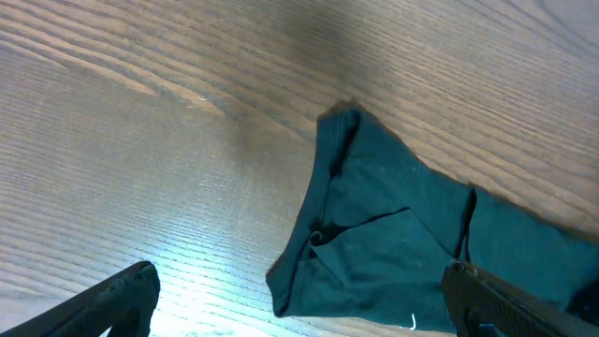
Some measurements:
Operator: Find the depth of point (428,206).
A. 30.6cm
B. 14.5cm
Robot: A. 30.6cm
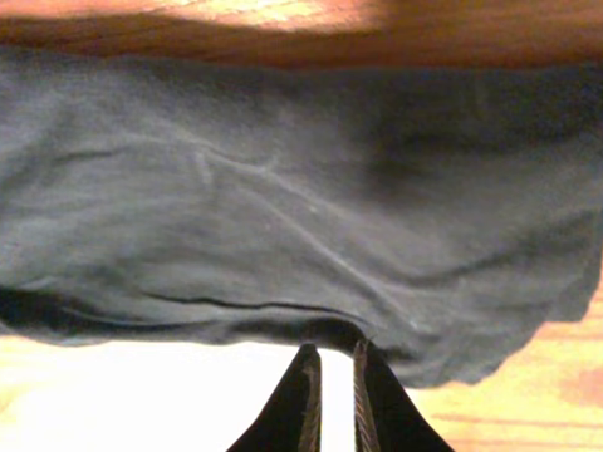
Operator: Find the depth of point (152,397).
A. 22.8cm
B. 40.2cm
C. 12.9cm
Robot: A. 22.8cm
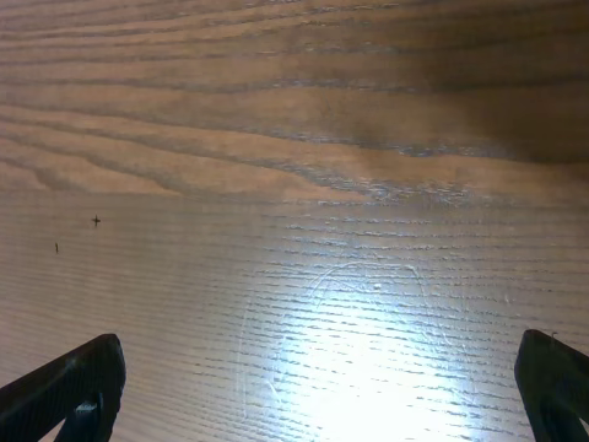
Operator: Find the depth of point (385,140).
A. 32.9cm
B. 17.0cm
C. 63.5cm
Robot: B. 17.0cm
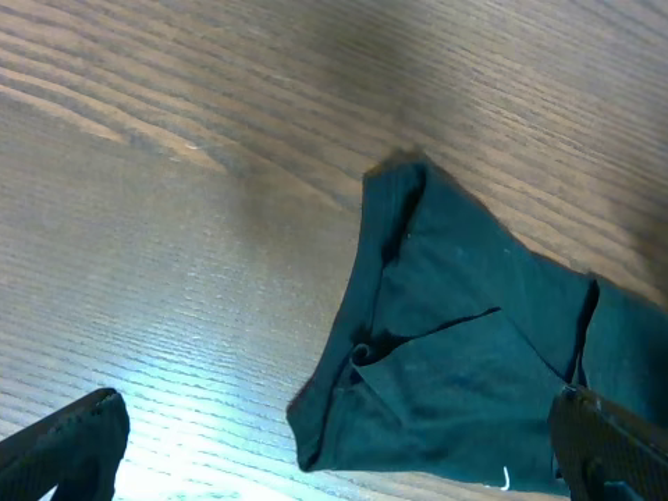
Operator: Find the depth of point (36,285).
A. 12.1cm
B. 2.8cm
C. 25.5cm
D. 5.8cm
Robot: C. 25.5cm
